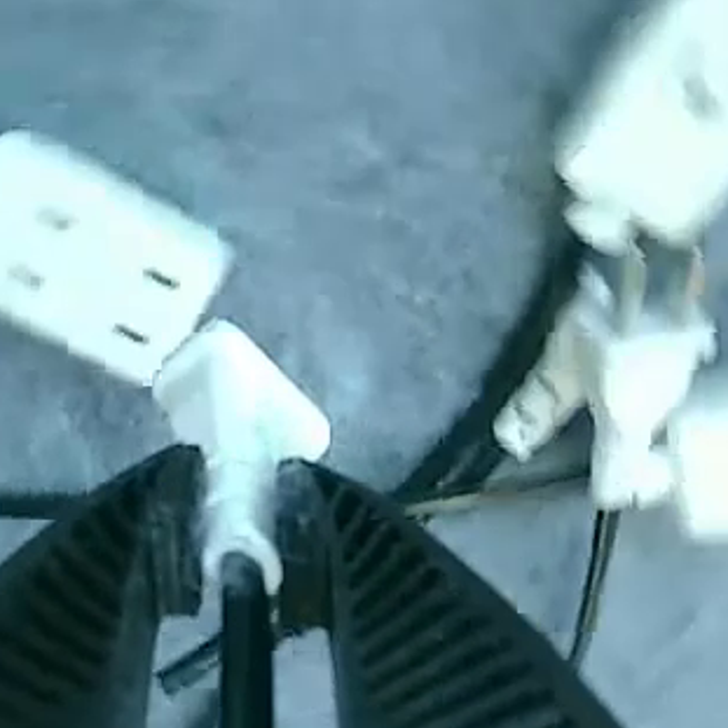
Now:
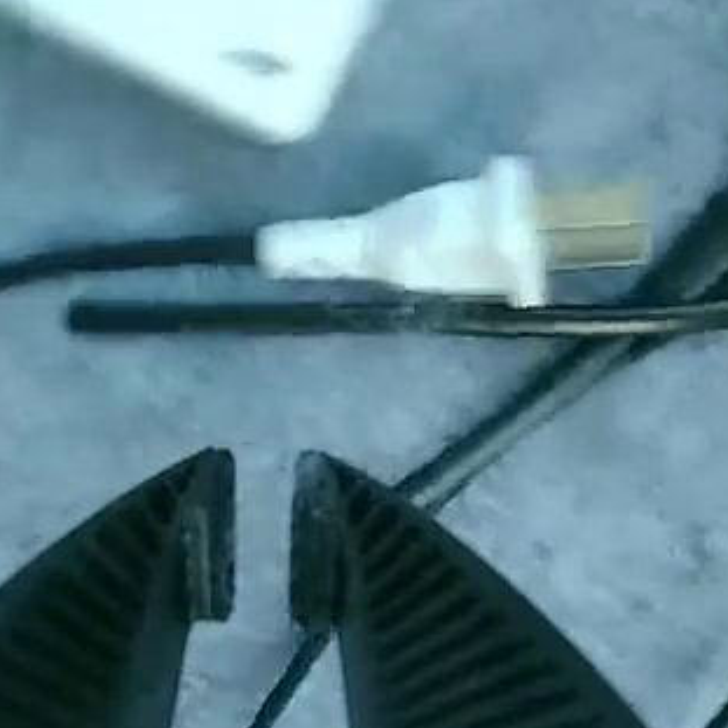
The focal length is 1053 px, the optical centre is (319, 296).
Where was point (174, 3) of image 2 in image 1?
[85, 299]
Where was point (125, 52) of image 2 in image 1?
[50, 328]
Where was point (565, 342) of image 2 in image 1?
hidden
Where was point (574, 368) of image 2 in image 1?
hidden
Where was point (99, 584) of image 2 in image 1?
on the gripper
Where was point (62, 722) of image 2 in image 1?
on the gripper
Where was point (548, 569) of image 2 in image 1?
hidden
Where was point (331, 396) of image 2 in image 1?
hidden
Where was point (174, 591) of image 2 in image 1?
on the gripper
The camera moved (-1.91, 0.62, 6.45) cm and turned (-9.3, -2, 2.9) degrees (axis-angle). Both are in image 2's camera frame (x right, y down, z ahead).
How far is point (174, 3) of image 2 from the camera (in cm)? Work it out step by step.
Match in image 1: (85, 299)
Lens distortion: small
Corrected for the turn = (85, 299) rotated by (9.3, 2, -2.9) degrees = (117, 138)
Disparity in y = 138 - 3 = 135 px
Pixels from centre = 138 - 296 = -158 px
Depth = (focal length * move down - pixels from centre * move ahead) / disparity = (1053 * 0.62 - (-158) * 6.45) / 135 = (652.86 - (-1019.1)) / 135 = 1671.96 / 135 = 12.4 cm
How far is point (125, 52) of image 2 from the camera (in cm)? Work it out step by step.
Match in image 1: (50, 328)
Lens distortion: small
Corrected for the turn = (50, 328) rotated by (9.3, 2, -2.9) degrees = (85, 169)
Disparity in y = 169 - 52 = 117 px
Pixels from centre = 169 - 296 = -127 px
Depth = (focal length * move down - pixels from centre * move ahead) / disparity = (1053 * 0.62 - (-127) * 6.45) / 117 = (652.86 - (-819.15)) / 117 = 1472.01 / 117 = 12.6 cm
